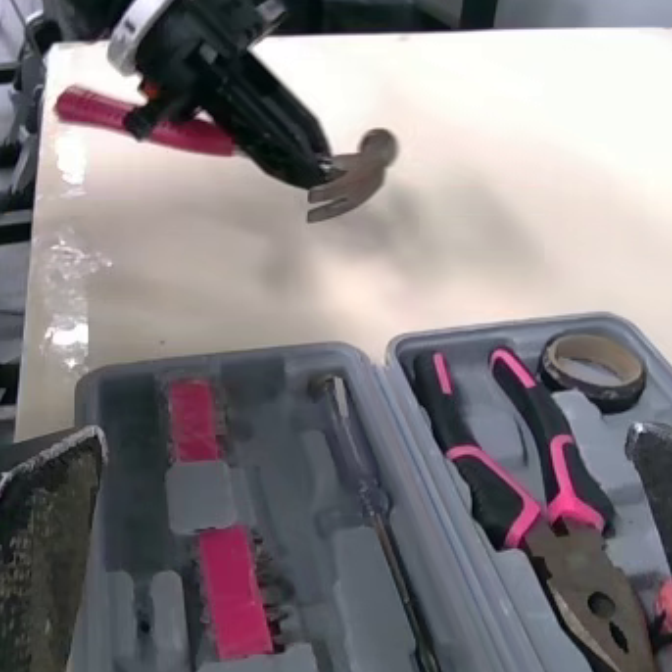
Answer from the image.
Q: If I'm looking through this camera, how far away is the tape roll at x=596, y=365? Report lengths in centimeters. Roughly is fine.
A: about 33 centimeters
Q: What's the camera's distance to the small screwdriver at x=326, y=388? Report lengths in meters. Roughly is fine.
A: about 0.31 meters
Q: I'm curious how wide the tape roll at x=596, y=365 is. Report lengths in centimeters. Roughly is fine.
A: about 4 centimeters
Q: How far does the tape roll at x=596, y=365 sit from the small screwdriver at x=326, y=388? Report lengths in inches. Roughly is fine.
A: about 5 inches
